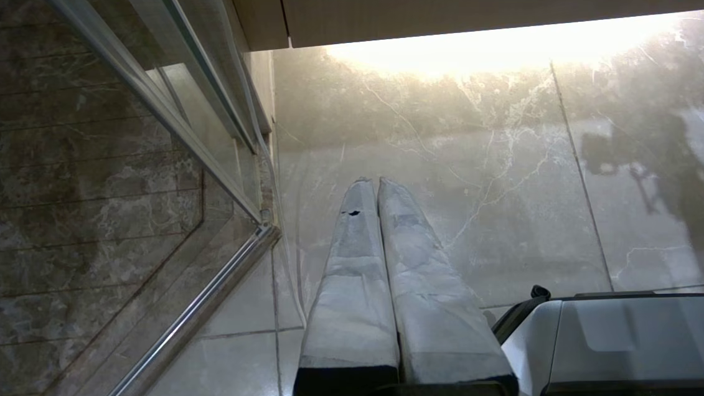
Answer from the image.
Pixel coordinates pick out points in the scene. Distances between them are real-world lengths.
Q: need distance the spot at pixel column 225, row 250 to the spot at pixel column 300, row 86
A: 13.5 inches or so.
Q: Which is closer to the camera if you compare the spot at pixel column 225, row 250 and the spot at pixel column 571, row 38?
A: The spot at pixel column 225, row 250 sits closer.
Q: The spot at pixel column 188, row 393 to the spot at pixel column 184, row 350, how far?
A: Roughly 2.5 inches in a straight line.
